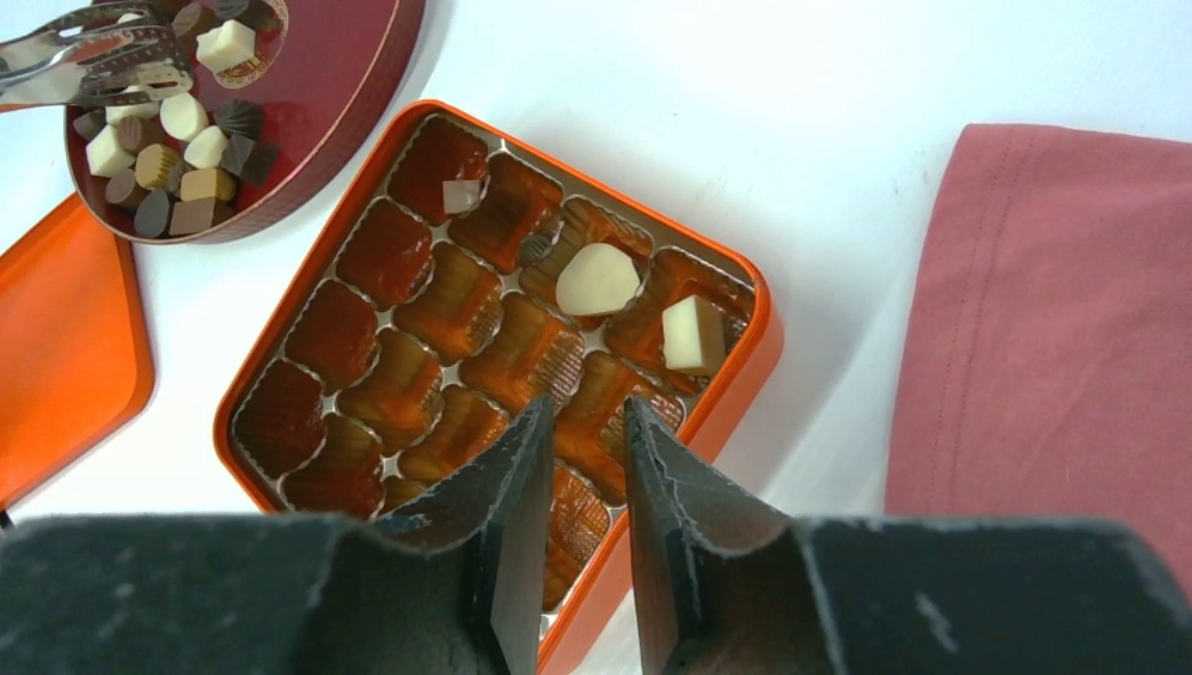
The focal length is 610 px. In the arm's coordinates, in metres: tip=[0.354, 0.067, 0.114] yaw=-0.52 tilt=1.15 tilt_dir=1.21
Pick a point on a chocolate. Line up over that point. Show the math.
Chocolate: pixel (250, 158)
Going straight down, the gripper lands at: (683, 439)
Gap right in the image ≈ -0.248 m
Gap up in the image ≈ 0.170 m
Image right, in the arm's axes = (cos(yaw), sin(yaw)) = (cos(-0.52), sin(-0.52)) = (0.868, -0.497)
Image up, in the arm's axes = (-sin(yaw), cos(yaw)) = (0.497, 0.868)
Move = gap right × image right + gap up × image up = -0.248 × (0.868, -0.497) + 0.170 × (0.497, 0.868) = (-0.131, 0.271) m
Target = tip + move = (0.354, 0.067) + (-0.131, 0.271) = (0.223, 0.338) m
Length of the move = √((-0.131)² + 0.271²) = 0.301 m
Lined up already (within 0.02 m)? 0.301 ≥ 0.02, so no
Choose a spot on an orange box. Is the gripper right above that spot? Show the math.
Orange box: pixel (498, 331)
Going straight down, the gripper lands at: (683, 439)
Gap right in the image ≈ -0.064 m
Gap up in the image ≈ 0.041 m
Image right, in the arm's axes = (cos(yaw), sin(yaw)) = (cos(-0.52), sin(-0.52)) = (0.868, -0.497)
Image up, in the arm's axes = (-sin(yaw), cos(yaw)) = (0.497, 0.868)
Move = gap right × image right + gap up × image up = -0.064 × (0.868, -0.497) + 0.041 × (0.497, 0.868) = (-0.035, 0.067) m
Target = tip + move = (0.354, 0.067) + (-0.035, 0.067) = (0.319, 0.134) m
Length of the move = √((-0.035)² + 0.067²) = 0.076 m
Lined up (within 0.02 m)? 0.076 ≥ 0.02, so no
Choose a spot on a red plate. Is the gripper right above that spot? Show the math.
Red plate: pixel (325, 73)
Going straight down, the gripper lands at: (683, 439)
Gap right in the image ≈ -0.212 m
Gap up in the image ≈ 0.227 m
Image right, in the arm's axes = (cos(yaw), sin(yaw)) = (cos(-0.52), sin(-0.52)) = (0.868, -0.497)
Image up, in the arm's axes = (-sin(yaw), cos(yaw)) = (0.497, 0.868)
Move = gap right × image right + gap up × image up = -0.212 × (0.868, -0.497) + 0.227 × (0.497, 0.868) = (-0.071, 0.302) m
Target = tip + move = (0.354, 0.067) + (-0.071, 0.302) = (0.283, 0.369) m
Length of the move = √((-0.071)² + 0.302²) = 0.310 m
Lined up (within 0.02 m)? 0.310 ≥ 0.02, so no
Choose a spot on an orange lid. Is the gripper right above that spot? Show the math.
Orange lid: pixel (76, 359)
Going straight down, the gripper lands at: (683, 439)
Gap right in the image ≈ -0.405 m
Gap up in the image ≈ 0.064 m
Image right, in the arm's axes = (cos(yaw), sin(yaw)) = (cos(-0.52), sin(-0.52)) = (0.868, -0.497)
Image up, in the arm's axes = (-sin(yaw), cos(yaw)) = (0.497, 0.868)
Move = gap right × image right + gap up × image up = -0.405 × (0.868, -0.497) + 0.064 × (0.497, 0.868) = (-0.320, 0.257) m
Target = tip + move = (0.354, 0.067) + (-0.320, 0.257) = (0.034, 0.324) m
Length of the move = √((-0.320)² + 0.257²) = 0.410 m
Lined up (within 0.02 m)? 0.410 ≥ 0.02, so no
